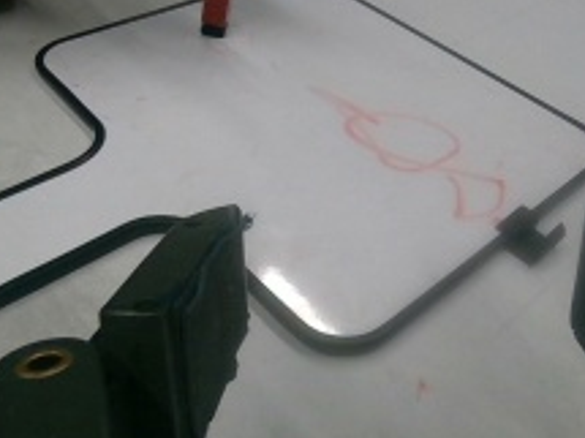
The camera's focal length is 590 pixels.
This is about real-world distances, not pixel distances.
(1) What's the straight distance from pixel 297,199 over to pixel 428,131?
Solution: around 2.6 in
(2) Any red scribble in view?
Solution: yes
